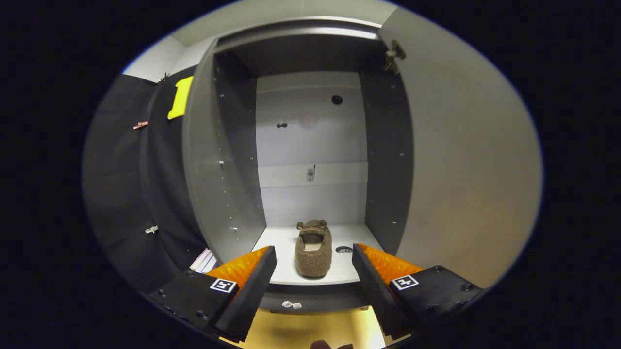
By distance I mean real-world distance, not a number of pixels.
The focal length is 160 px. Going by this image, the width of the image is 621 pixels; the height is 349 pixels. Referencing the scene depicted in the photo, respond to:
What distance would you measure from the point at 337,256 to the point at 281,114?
48.1 centimetres

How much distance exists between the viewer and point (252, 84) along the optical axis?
1.243 ft

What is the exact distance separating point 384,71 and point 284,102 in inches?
12.49

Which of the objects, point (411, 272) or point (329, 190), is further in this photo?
point (329, 190)

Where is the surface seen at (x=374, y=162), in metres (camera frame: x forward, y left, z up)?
(0.414, -0.165, 0.058)

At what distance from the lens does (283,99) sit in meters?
0.435

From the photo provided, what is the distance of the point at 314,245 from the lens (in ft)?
1.204

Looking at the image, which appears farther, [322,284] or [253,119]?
[253,119]

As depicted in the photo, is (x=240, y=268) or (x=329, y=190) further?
(x=329, y=190)

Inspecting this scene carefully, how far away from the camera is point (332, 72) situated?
414 mm

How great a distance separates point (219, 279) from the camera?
0.220 feet

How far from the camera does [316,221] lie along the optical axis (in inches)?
17.12

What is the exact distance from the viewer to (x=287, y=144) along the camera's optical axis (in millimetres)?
468

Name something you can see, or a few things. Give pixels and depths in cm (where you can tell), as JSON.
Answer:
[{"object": "hinge", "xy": [395, 54]}, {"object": "horizontal rail", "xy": [339, 173], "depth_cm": 48.9}, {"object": "back wall", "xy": [310, 131], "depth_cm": 46.1}, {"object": "small metal fitting", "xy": [310, 173], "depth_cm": 48.9}]

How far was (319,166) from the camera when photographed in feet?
1.588

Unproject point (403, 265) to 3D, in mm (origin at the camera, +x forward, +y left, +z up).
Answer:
(88, -66, -72)

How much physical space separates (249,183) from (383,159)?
1.156 ft

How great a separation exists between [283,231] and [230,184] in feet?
0.851
